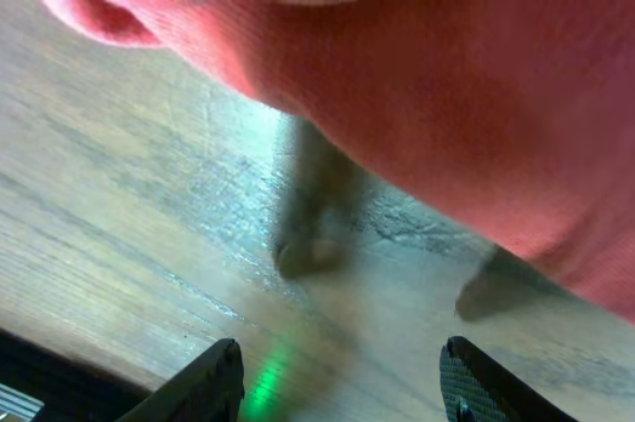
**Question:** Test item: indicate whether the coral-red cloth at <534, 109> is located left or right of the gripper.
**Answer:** Going by the photo, right.

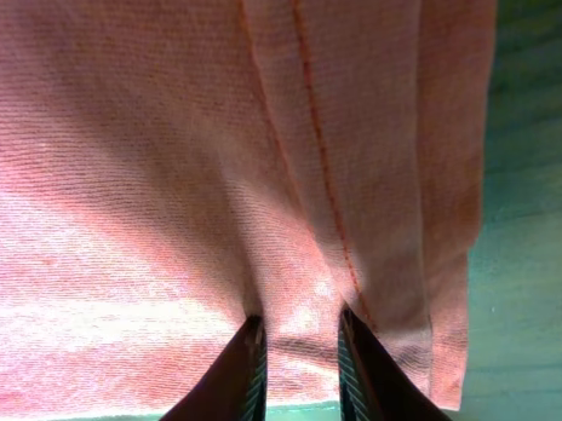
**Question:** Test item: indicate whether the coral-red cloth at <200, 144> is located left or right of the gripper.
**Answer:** Going by the photo, left.

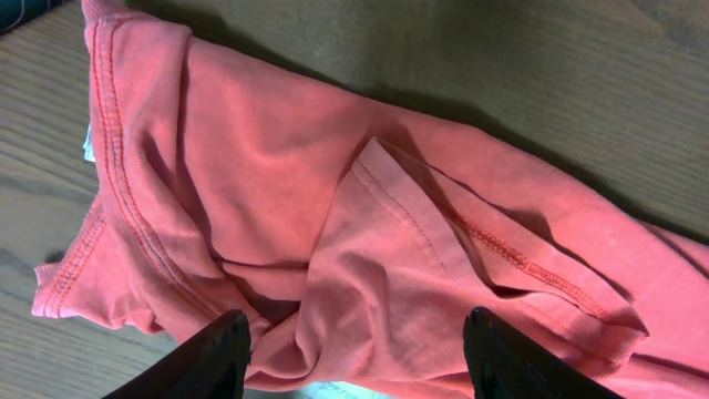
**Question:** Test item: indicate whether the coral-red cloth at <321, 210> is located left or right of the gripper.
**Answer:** Going by the photo, left.

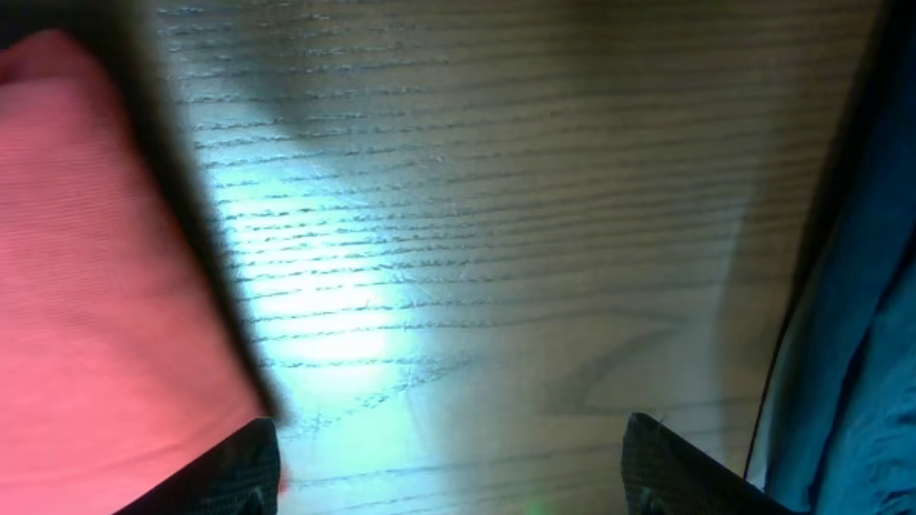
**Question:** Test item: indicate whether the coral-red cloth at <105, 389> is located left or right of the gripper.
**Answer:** Going by the photo, left.

